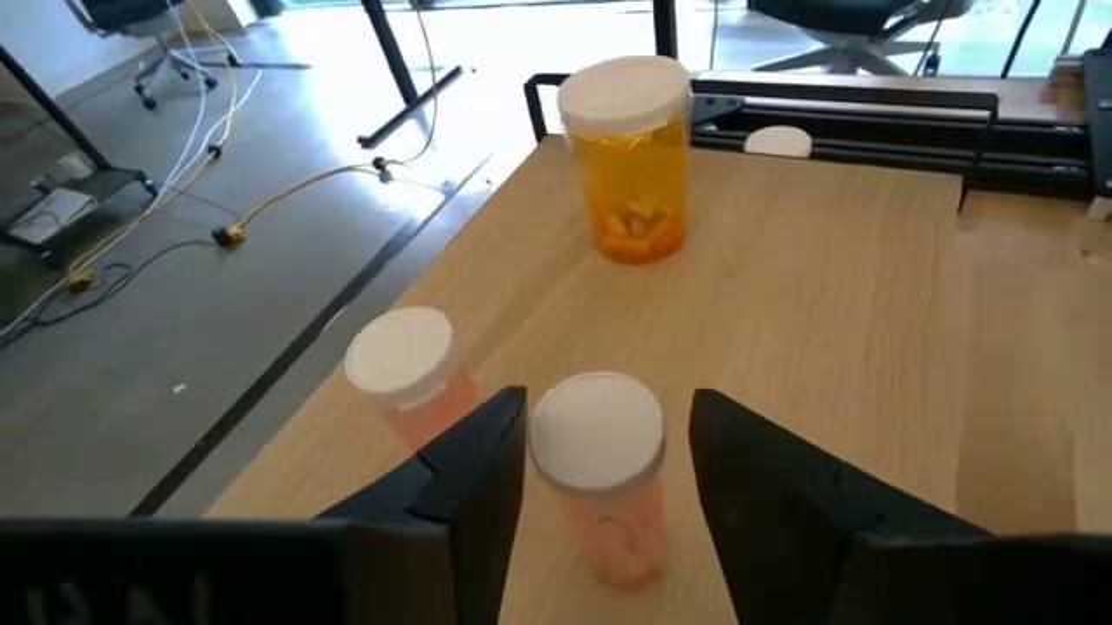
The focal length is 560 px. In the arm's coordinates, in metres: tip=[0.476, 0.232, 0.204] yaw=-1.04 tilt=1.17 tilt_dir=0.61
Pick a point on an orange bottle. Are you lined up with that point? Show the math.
Orange bottle: pixel (633, 157)
Spot straight below the gripper: (613, 415)
Offset right in the picture ≈ 0.013 m
Offset up in the picture ≈ 0.109 m
Picture right, in the arm's axes = (cos(yaw), sin(yaw)) = (cos(-1.04), sin(-1.04)) = (0.506, -0.862)
Picture up, in the arm's axes = (-sin(yaw), cos(yaw)) = (0.862, 0.506)
Move = offset right × picture right + offset up × picture up = 0.013 × (0.506, -0.862) + 0.109 × (0.862, 0.506) = (0.101, 0.044) m
Goal = tip + move = (0.476, 0.232) + (0.101, 0.044) = (0.577, 0.276) m
Length of the move = √(0.101² + 0.044²) = 0.110 m
Lined up (within 0.02 m)? 0.110 ≥ 0.02, so no
